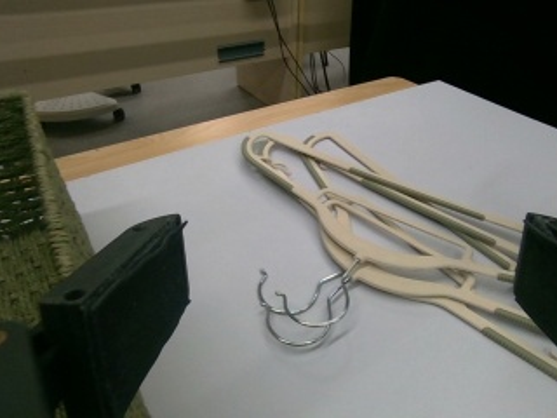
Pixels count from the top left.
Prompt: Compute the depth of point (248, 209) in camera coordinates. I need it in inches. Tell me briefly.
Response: Roughly 15 in.

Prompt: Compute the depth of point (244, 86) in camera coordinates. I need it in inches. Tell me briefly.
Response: Roughly 85 in.

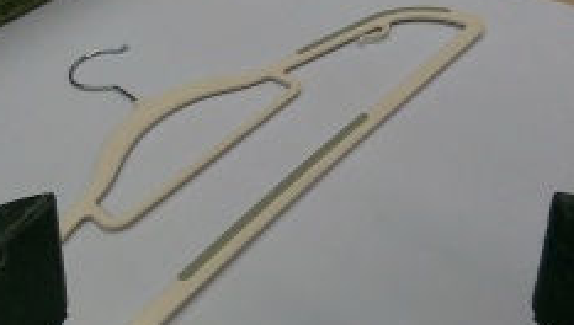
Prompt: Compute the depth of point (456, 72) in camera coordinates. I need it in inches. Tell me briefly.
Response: Roughly 14 in.

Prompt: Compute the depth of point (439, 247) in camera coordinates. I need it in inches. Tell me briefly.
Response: Roughly 10 in.

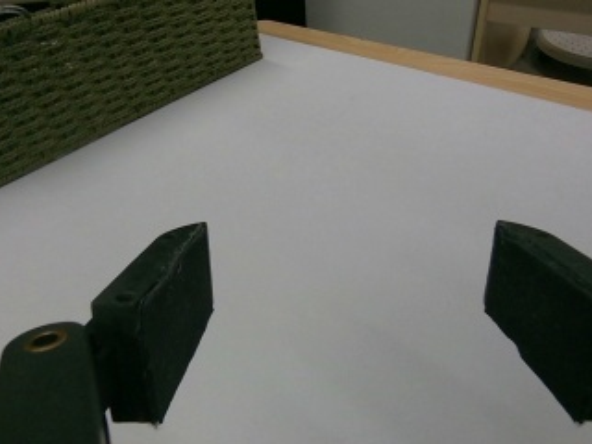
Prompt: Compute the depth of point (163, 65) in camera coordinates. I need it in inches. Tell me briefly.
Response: Roughly 18 in.

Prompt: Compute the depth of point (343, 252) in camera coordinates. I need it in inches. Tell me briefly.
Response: Roughly 11 in.

